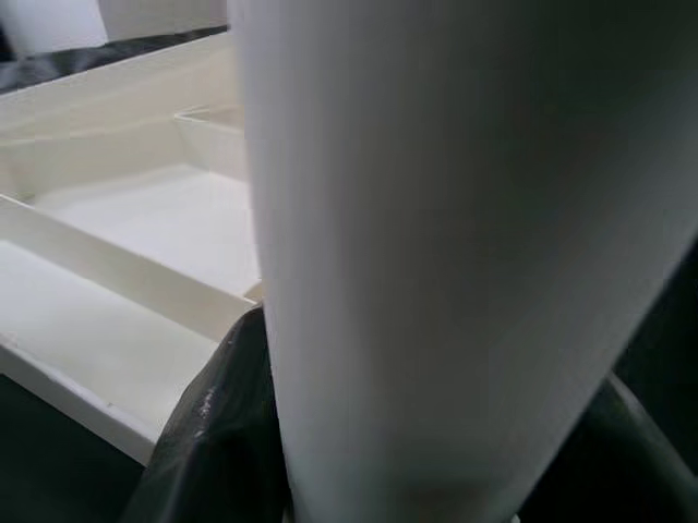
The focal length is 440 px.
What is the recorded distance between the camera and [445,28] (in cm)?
3.6

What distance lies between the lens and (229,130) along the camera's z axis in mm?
268

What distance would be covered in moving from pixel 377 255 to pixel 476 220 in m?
0.01

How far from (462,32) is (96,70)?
36.8 centimetres

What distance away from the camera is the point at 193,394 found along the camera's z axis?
6.2 centimetres

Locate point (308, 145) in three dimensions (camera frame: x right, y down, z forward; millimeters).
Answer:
(-4, -11, 44)

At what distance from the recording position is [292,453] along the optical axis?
0.195 feet

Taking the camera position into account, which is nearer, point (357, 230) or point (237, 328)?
point (357, 230)

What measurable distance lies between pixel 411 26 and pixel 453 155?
0.038 feet

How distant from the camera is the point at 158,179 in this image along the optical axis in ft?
0.89

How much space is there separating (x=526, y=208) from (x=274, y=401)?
40mm

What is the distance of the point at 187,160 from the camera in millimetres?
282

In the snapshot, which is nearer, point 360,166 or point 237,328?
point 360,166

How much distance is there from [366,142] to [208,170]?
0.25 metres

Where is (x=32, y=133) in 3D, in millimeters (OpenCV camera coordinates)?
(-192, -73, 265)

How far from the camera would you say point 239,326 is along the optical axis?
0.225 ft

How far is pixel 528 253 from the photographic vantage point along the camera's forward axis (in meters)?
0.04

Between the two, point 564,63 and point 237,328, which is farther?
point 237,328

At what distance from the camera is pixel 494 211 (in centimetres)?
4.3

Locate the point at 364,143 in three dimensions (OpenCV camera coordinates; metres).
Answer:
(0.002, -0.011, 0.042)
